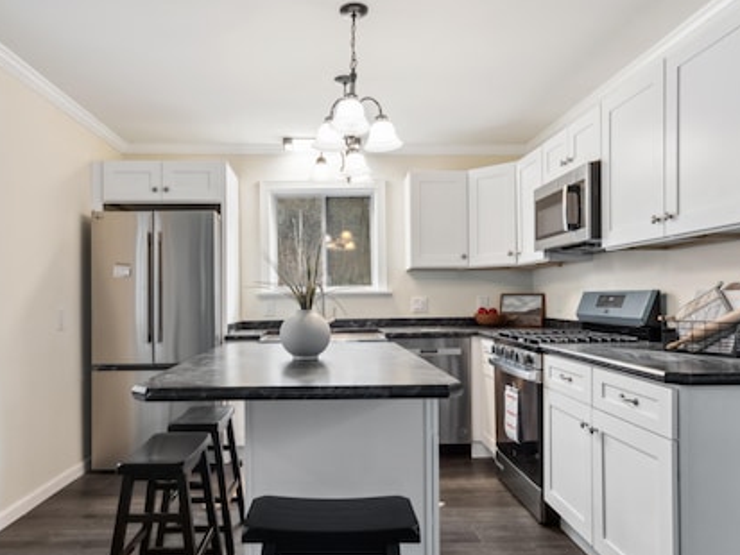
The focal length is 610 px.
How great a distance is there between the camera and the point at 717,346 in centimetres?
240

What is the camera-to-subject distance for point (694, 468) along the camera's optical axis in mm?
1896

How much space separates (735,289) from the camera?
247 centimetres

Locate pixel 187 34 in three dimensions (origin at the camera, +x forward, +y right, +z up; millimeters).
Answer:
(2875, -864, 1138)

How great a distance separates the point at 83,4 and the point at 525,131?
3.18m

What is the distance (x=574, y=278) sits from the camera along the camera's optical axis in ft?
13.9

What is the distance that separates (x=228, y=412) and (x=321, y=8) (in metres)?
1.87

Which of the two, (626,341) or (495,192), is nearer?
(626,341)

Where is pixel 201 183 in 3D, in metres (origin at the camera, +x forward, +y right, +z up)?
(4.31, -1.20, 0.67)

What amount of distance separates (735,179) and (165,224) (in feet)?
10.5

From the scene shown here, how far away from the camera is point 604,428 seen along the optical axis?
2.36 meters

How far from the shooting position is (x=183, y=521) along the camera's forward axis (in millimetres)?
1968

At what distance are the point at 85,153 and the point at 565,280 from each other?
3432mm

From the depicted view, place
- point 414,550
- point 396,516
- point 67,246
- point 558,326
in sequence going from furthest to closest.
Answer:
point 558,326, point 67,246, point 414,550, point 396,516

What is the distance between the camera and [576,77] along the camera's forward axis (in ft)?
11.8

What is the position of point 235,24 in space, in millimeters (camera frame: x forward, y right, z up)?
(2785, -613, 1145)

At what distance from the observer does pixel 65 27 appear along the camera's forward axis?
2768mm

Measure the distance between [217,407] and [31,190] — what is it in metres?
1.63

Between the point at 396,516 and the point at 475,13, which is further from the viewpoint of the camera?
the point at 475,13

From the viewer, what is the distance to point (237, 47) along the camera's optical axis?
9.94 ft

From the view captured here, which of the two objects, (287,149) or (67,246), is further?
(287,149)

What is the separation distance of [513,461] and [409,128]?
94.9 inches

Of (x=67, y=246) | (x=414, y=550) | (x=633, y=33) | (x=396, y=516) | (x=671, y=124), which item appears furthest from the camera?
(x=67, y=246)
